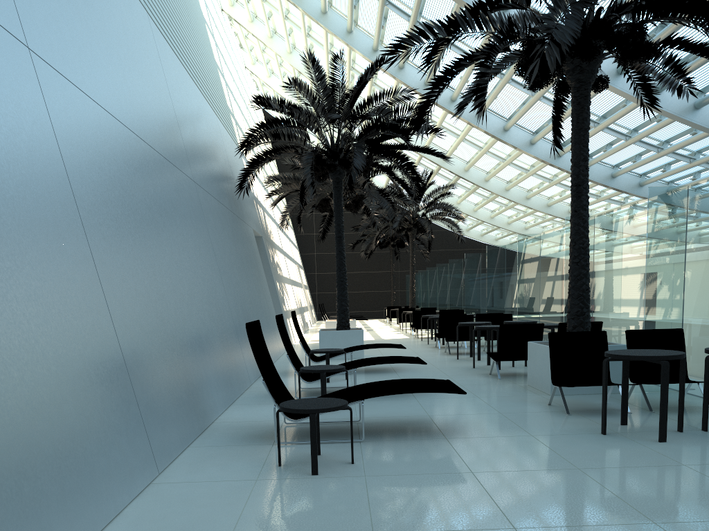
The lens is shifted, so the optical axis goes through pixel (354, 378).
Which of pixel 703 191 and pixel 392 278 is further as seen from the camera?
pixel 392 278

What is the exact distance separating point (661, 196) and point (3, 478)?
7862mm

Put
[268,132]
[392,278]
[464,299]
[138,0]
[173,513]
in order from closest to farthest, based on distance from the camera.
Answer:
[173,513]
[138,0]
[268,132]
[464,299]
[392,278]

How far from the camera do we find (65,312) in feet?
12.7

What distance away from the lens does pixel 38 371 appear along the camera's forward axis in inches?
133

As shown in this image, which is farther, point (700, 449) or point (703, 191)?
point (703, 191)

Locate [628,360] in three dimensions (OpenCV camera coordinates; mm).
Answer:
(2546, -159, 5612)

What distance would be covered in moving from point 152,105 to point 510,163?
17.4 metres

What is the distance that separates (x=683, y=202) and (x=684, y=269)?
84 centimetres

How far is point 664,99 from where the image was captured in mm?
13358

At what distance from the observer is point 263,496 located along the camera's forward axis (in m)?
4.18

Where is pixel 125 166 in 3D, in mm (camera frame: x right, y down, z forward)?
(-2264, -2095, 5973)

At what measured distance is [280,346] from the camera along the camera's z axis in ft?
49.2

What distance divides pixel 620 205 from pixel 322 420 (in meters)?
20.2

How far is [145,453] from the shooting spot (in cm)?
460

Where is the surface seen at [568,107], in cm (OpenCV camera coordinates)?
(580, -732, 1633)

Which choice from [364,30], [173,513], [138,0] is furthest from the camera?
[364,30]

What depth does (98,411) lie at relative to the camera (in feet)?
13.1

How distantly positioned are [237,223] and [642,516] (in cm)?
1100

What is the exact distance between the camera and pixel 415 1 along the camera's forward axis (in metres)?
14.7

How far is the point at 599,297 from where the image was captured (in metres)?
10.4

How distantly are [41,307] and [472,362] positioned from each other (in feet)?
31.3

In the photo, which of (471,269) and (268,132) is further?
(471,269)
